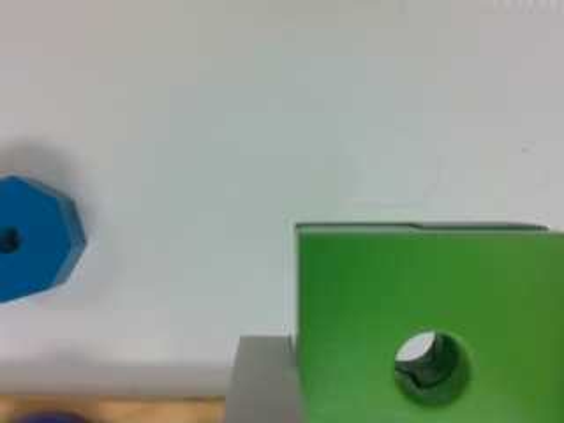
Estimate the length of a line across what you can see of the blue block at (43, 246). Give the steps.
True size ≈ 6.4 cm
Edges: (43, 184), (43, 289)
Size in pixels = 289 - 184 = 105 px
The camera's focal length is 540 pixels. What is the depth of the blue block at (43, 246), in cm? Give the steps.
Distance from the camera = focal length * true size / size in pixels = 540 * 6.4 / 105 = 32.9 cm
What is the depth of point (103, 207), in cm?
34.7
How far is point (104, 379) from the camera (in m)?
0.35
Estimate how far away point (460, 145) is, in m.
0.35
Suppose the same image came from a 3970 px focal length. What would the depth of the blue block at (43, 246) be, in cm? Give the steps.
Distance from the camera = focal length * true size / size in pixels = 3970 * 6.4 / 105 = 242.0 cm
